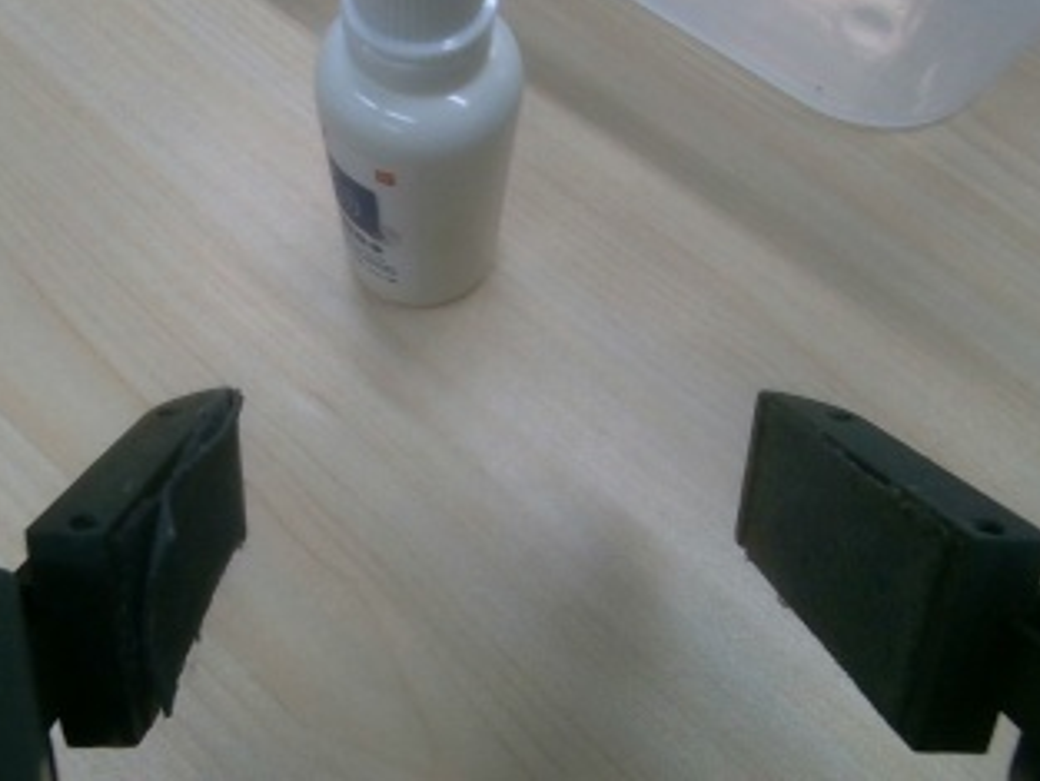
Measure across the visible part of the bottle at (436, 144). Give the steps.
Real size ≈ 2.8 cm
Opposite edges: (323, 144), (513, 144)
Size in the image = 513 − 323 = 190 px
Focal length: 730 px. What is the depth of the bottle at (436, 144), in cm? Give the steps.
Distance from the camera = focal length × real size / size in the image = 730 × 2.8 / 190 = 10.8 cm
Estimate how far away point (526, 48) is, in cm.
16.7
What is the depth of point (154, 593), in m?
0.07
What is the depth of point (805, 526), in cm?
8.4
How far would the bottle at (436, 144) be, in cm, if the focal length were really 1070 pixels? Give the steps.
Distance from the camera = focal length × real size / size in the image = 1070 × 2.8 / 190 = 15.8 cm
